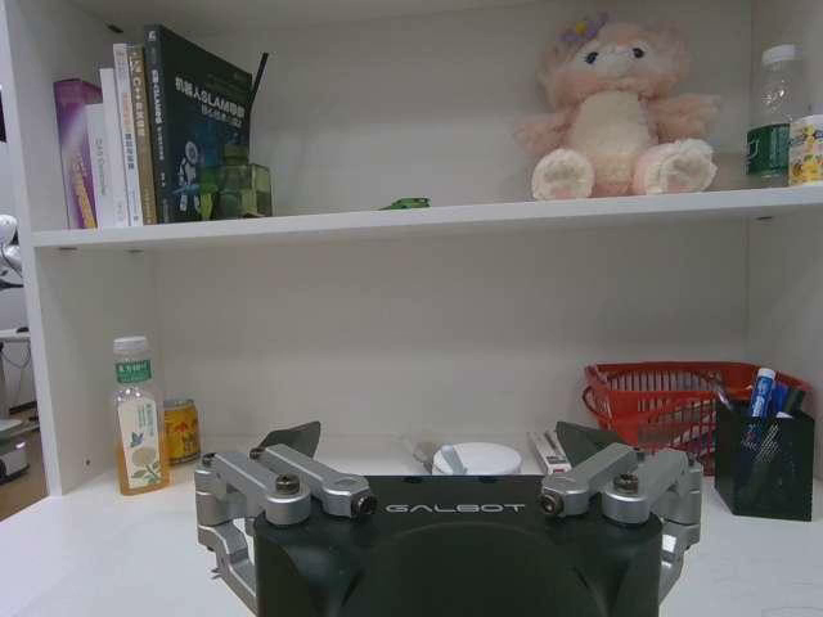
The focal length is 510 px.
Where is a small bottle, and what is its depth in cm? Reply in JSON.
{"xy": [142, 453], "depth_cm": 65.8}
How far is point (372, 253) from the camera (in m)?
0.825
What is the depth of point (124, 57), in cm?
64.9
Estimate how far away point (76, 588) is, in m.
0.446
